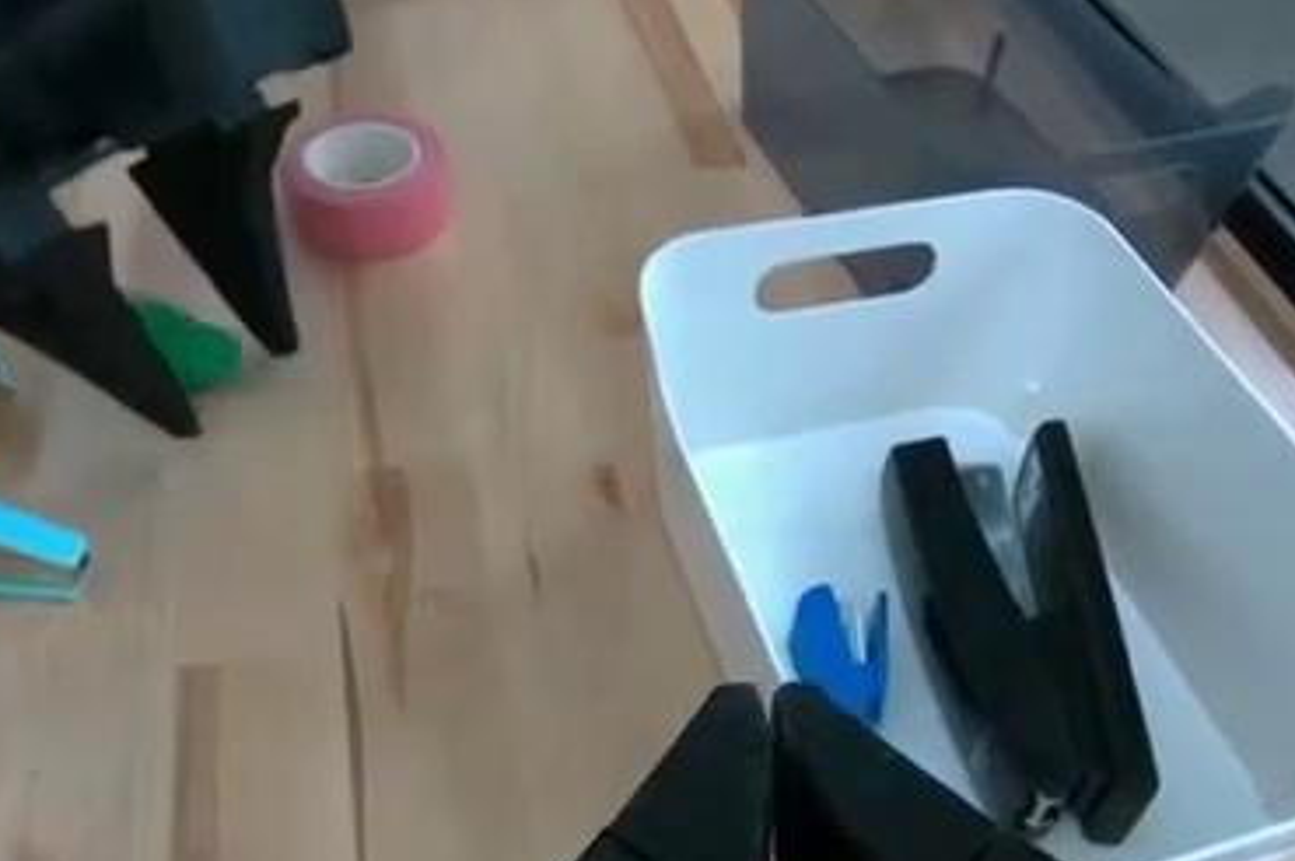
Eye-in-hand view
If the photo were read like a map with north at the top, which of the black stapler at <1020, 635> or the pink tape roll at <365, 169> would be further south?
The black stapler.
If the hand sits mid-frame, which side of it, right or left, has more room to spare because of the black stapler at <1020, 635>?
Left.
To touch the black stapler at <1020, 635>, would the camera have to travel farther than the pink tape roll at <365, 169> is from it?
No.
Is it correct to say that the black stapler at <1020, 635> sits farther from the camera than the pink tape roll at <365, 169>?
No.
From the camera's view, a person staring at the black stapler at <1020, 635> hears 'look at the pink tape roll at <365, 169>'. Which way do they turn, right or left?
Left.
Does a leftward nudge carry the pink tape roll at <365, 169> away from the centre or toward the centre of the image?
Away from the centre.
